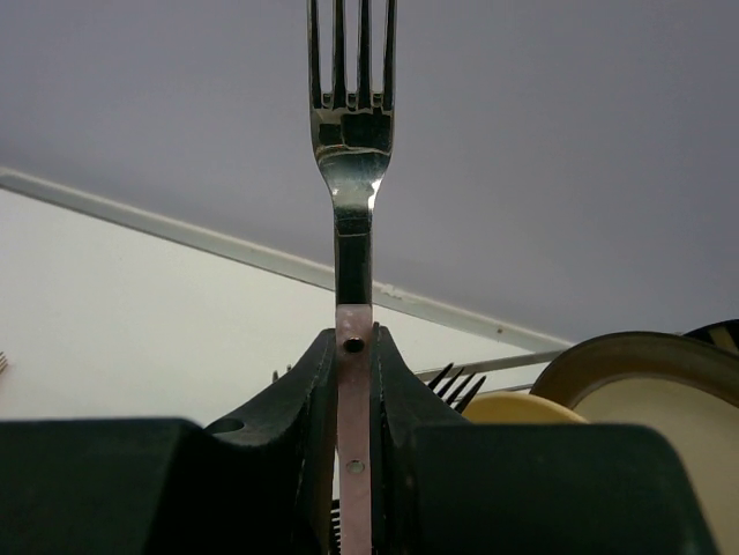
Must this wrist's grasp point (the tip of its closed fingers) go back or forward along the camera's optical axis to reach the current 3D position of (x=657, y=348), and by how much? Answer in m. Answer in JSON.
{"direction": "forward", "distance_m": 0.095}

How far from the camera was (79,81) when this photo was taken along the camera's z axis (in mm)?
497

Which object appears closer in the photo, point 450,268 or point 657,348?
point 657,348

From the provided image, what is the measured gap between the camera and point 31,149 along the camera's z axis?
58.2cm

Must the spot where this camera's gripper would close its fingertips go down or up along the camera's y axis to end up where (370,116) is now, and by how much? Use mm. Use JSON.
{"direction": "up", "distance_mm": 66}

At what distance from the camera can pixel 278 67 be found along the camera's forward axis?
0.43 metres

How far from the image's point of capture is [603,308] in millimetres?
524

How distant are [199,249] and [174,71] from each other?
7.89 inches

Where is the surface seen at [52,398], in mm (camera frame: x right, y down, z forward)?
(-276, 102, 390)

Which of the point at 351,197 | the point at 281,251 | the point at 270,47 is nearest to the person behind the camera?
the point at 351,197

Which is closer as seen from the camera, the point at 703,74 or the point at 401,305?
the point at 703,74

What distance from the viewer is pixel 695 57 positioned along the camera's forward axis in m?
0.35

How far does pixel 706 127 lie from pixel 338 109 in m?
0.39

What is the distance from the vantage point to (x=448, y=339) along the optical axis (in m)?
0.52

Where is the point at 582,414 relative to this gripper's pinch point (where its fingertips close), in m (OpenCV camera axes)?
(0.144, 0.069, 0.150)

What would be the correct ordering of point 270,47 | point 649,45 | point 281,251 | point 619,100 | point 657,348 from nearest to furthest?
1. point 657,348
2. point 649,45
3. point 619,100
4. point 270,47
5. point 281,251

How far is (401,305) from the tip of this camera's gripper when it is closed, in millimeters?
411

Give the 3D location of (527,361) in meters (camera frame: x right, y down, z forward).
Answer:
(0.177, 0.092, 0.520)

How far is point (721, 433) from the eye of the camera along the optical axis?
227 millimetres

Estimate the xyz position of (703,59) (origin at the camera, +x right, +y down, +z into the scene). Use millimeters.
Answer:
(254, -169, 346)

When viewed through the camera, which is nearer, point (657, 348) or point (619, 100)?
point (657, 348)

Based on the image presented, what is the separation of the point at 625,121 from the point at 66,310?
1.821ft

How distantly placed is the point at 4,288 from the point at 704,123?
26.45 inches

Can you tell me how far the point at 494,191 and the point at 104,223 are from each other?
1.507 feet

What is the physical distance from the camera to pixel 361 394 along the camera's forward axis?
13.2 cm

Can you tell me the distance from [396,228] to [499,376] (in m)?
0.20

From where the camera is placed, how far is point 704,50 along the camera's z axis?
13.45 inches
